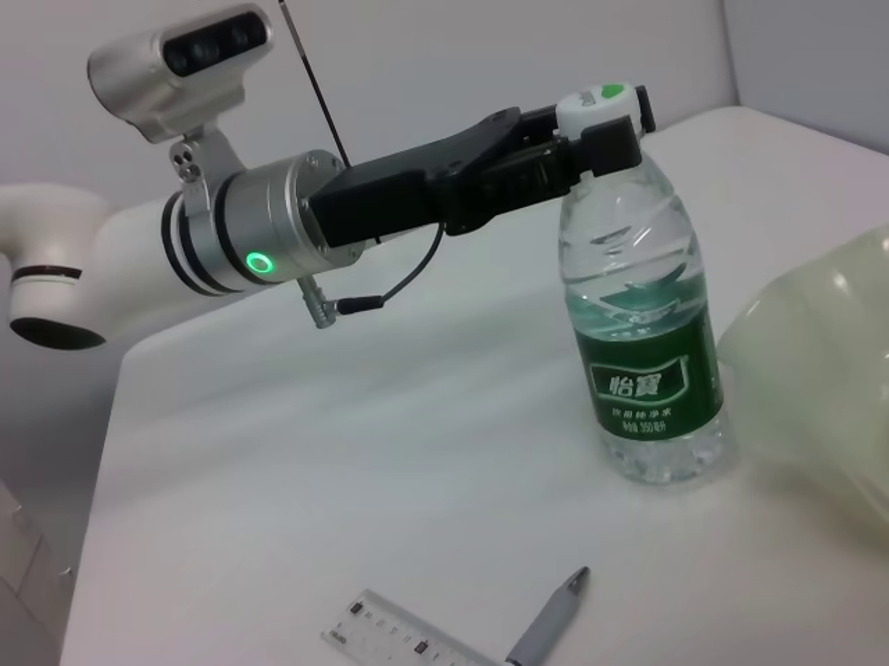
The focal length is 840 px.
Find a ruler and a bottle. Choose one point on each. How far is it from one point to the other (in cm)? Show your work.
Ruler: pixel (375, 630), depth ≈ 37.6 cm
Bottle: pixel (631, 264), depth ≈ 33.7 cm
Offset across the image ≈ 19.2 cm
Depth offset = 37.6 − 33.7 = 3.9 cm
Total distance = √(offset across the image² + depth offset²) = √(19.2² + 3.9²) = 19.6 cm
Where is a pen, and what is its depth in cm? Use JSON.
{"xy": [547, 627], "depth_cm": 34.0}
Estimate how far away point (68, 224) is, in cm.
42.6
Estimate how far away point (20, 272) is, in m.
0.425
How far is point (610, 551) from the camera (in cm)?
37.4
